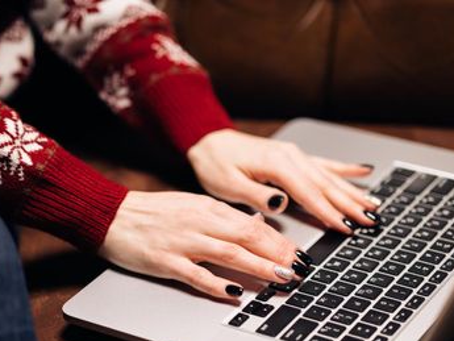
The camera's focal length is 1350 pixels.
[INFO] distance camera to the keyboard key seen at 278,320: 3.5 feet.
[INFO] Euclidean distance the laptop keyboard seen at 378,267 to the keyboard key seen at 278,320: 0.4 feet.
[INFO] straight-line distance the point at 362,181 to the point at 138,119: 0.8 feet.
[INFO] camera range to the point at 362,181: 4.2 feet.
